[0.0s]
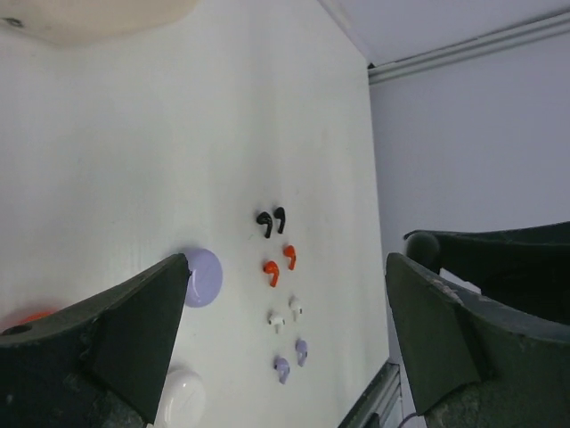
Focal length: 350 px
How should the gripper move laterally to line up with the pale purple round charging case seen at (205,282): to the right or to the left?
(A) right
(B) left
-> B
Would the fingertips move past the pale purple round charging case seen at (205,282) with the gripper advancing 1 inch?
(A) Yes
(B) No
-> B
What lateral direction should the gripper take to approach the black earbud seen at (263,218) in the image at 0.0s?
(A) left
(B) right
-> A
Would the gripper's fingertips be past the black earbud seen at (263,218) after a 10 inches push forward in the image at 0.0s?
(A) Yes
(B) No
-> A
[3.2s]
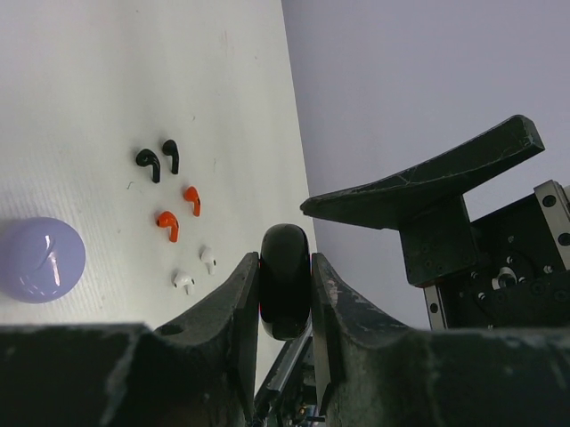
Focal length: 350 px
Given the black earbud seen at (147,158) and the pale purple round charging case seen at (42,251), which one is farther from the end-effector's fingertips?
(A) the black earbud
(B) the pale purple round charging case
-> A
